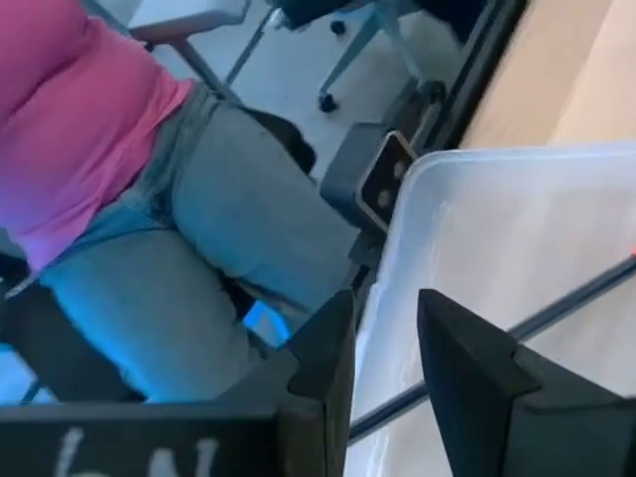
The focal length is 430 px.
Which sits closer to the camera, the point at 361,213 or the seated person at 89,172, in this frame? the point at 361,213
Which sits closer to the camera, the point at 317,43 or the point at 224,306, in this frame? the point at 224,306
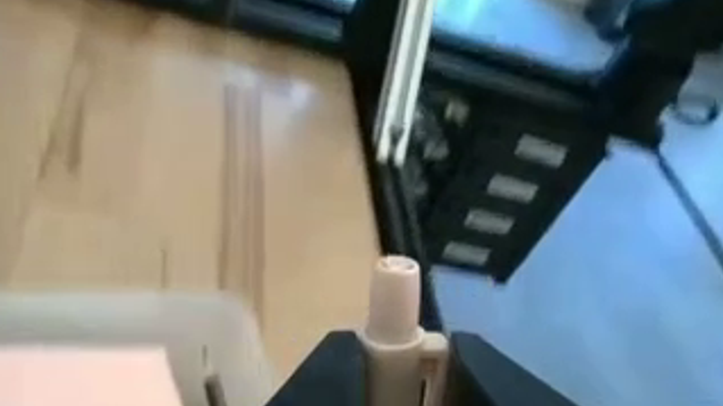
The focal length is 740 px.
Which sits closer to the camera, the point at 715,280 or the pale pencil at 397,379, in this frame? the pale pencil at 397,379
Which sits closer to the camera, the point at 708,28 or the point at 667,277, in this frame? the point at 708,28
